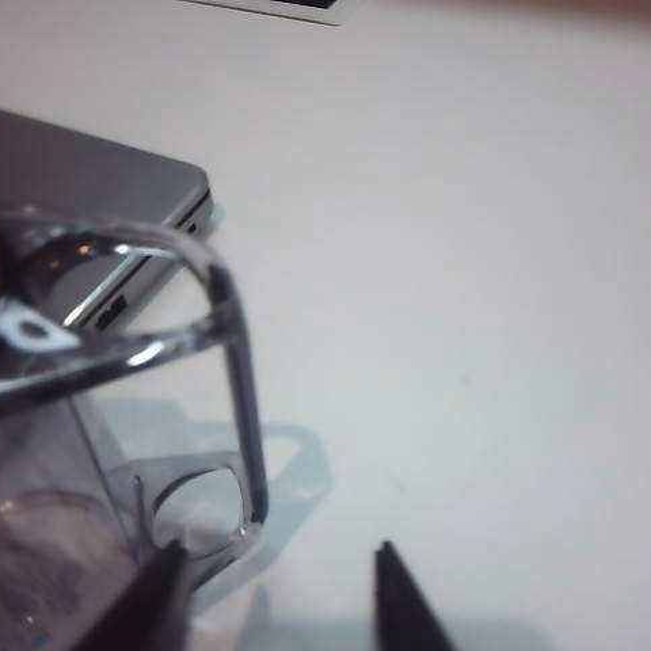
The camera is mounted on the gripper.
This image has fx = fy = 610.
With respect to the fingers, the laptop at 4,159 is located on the left.
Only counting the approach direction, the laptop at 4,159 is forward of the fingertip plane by 170 mm.
